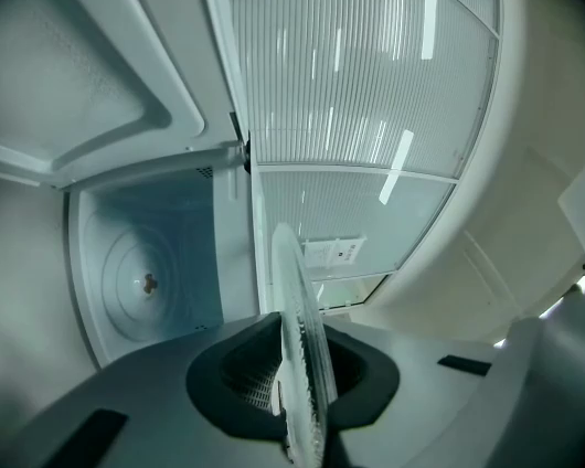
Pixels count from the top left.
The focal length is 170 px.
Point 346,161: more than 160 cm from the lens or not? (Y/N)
N.
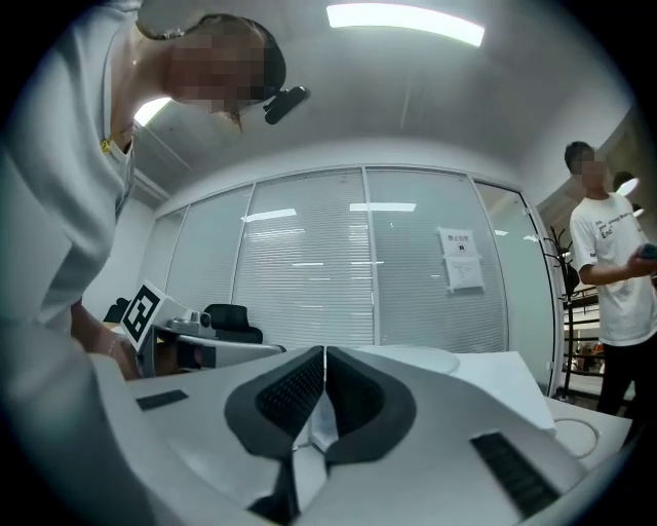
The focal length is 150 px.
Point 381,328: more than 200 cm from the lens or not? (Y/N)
N.
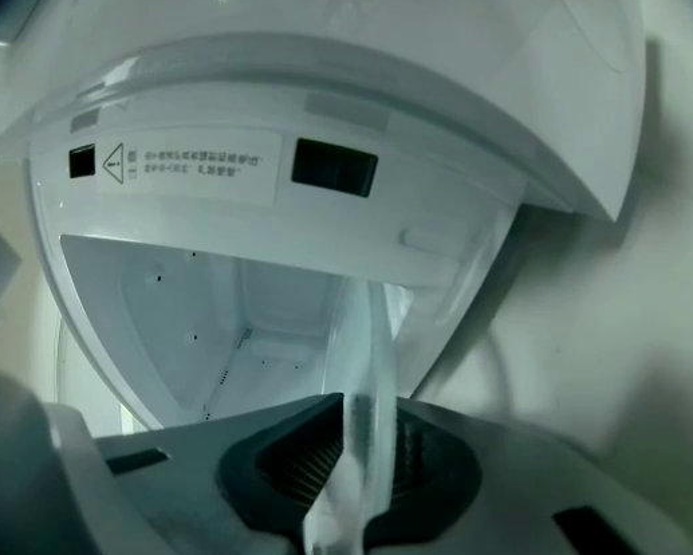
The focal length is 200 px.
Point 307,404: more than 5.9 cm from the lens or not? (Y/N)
Y.
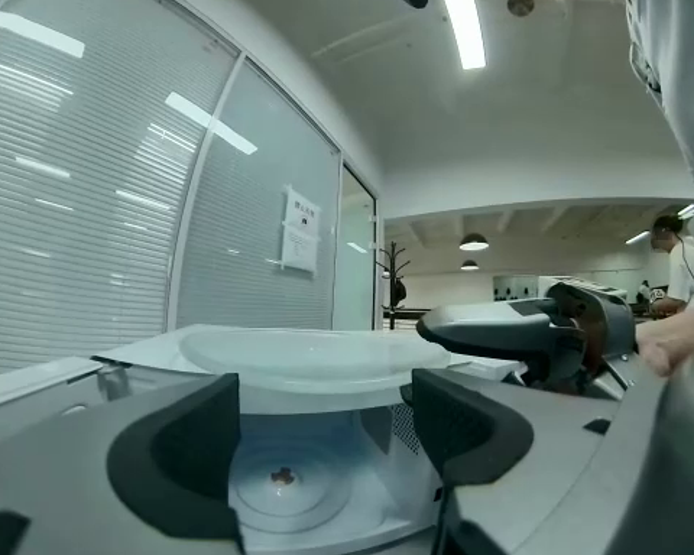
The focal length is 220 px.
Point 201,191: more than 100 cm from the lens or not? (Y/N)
N.
